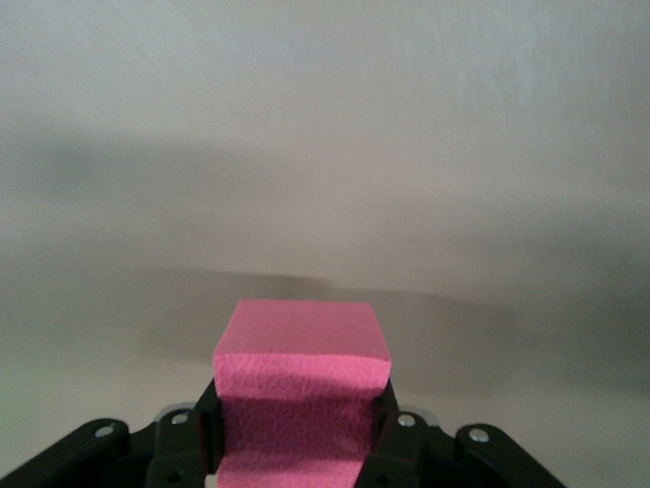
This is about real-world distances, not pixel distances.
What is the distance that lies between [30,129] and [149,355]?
14.5cm

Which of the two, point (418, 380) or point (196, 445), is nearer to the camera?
point (196, 445)

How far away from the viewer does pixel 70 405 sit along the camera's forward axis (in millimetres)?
266

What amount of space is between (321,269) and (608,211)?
15.7cm

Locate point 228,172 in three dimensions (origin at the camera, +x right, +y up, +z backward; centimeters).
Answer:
(-5.3, 4.0, -20.9)

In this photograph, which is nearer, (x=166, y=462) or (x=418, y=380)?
(x=166, y=462)

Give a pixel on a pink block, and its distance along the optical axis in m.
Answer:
[302,391], 0.132 m

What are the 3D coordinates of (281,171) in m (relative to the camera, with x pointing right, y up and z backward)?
(-0.024, 0.041, -0.208)

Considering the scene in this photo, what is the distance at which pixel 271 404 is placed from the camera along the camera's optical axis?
133 millimetres

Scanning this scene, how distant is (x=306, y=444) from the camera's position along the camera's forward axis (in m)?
0.137

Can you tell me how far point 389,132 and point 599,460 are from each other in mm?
258

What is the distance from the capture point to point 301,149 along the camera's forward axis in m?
0.204

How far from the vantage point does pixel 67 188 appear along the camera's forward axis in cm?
21.6

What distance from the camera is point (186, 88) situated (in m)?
0.196

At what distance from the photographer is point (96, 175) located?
0.213 metres

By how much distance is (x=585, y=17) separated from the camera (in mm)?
179

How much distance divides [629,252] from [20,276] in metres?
0.351
